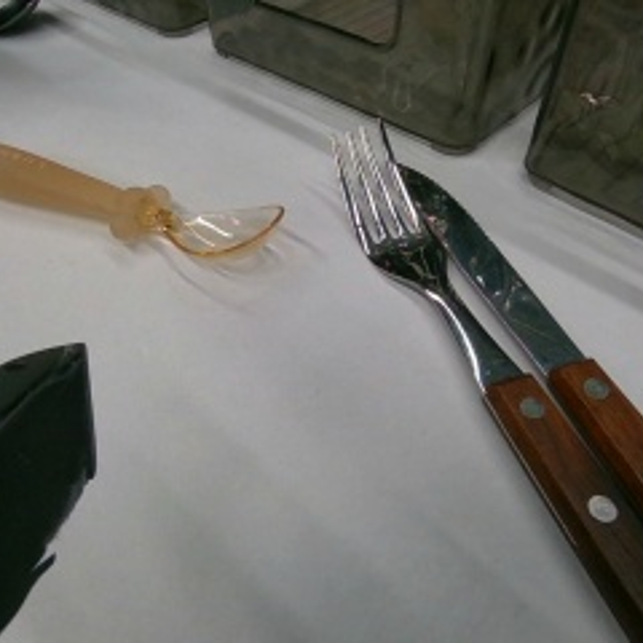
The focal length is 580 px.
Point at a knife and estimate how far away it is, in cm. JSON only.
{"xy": [617, 430], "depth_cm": 13.3}
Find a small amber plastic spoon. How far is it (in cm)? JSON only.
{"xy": [1, 170], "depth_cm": 20.6}
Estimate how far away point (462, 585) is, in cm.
12.1
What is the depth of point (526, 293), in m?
0.169
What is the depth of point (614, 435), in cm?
13.2
